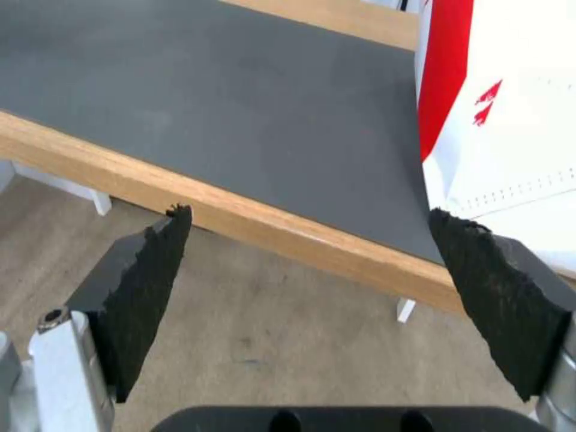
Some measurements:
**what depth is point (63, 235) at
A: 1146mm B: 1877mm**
A

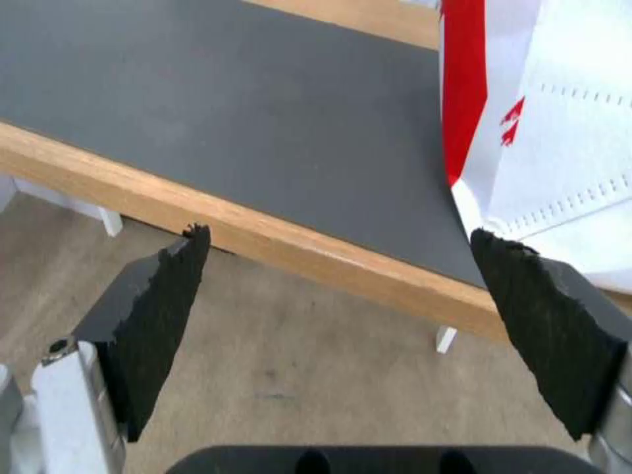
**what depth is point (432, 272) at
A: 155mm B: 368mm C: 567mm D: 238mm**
D

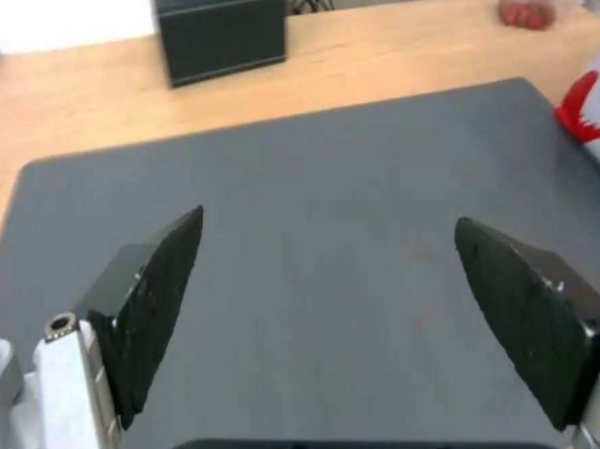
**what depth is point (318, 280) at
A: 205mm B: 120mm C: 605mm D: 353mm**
D

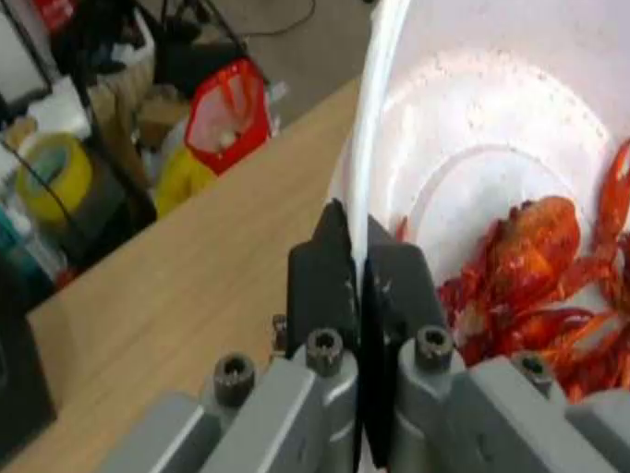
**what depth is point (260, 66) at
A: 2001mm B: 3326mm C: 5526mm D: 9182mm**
A

